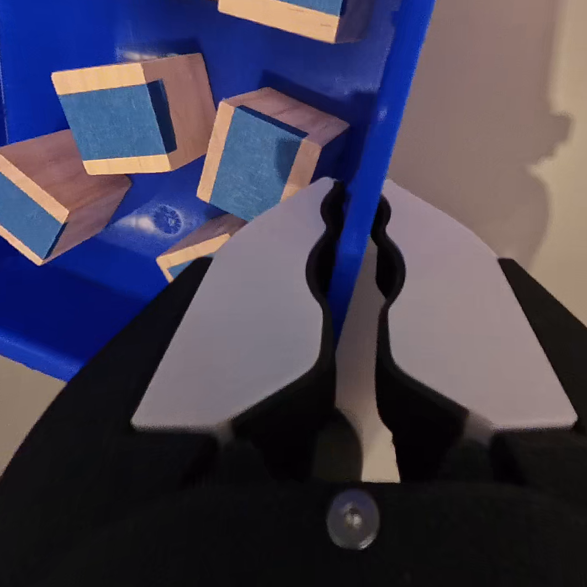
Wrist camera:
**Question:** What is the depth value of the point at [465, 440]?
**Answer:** 0.066 m

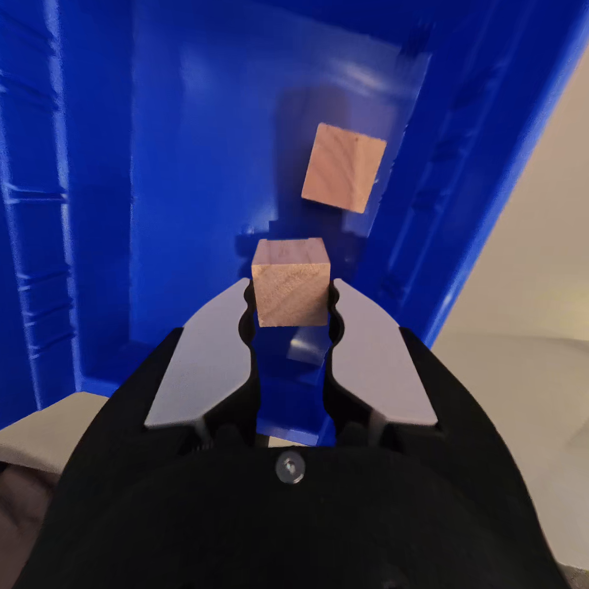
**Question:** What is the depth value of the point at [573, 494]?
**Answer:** 0.303 m

